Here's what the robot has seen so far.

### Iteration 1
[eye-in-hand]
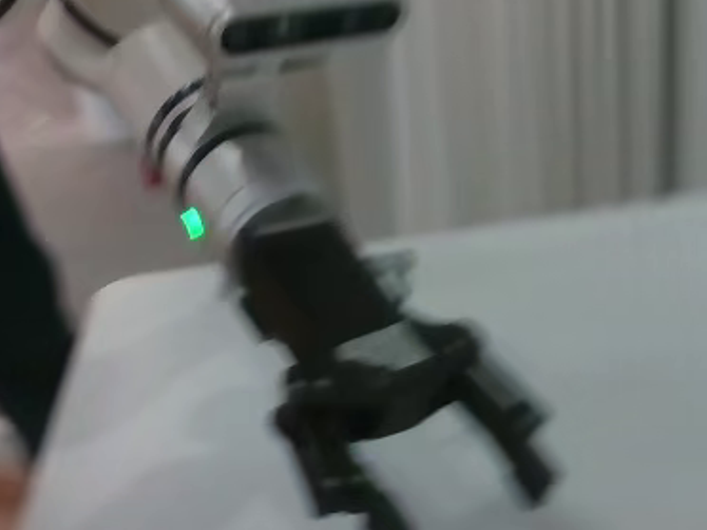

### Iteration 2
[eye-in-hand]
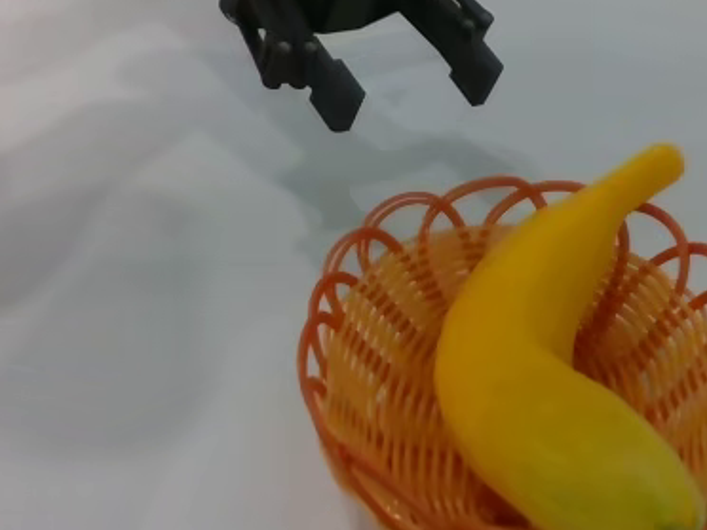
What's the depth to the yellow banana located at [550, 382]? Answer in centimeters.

26.2

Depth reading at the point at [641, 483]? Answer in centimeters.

22.7

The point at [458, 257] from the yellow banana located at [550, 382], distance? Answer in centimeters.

12.8

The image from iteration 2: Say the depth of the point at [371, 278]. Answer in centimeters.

36.2

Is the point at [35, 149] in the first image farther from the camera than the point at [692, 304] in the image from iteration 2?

Yes

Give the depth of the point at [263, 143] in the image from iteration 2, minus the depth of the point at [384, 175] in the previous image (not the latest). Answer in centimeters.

-160.8

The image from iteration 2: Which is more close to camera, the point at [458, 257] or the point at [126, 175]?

point at [458, 257]

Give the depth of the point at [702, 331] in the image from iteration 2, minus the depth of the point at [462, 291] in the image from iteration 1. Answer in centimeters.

-38.4

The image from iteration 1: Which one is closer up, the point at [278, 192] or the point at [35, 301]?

point at [278, 192]

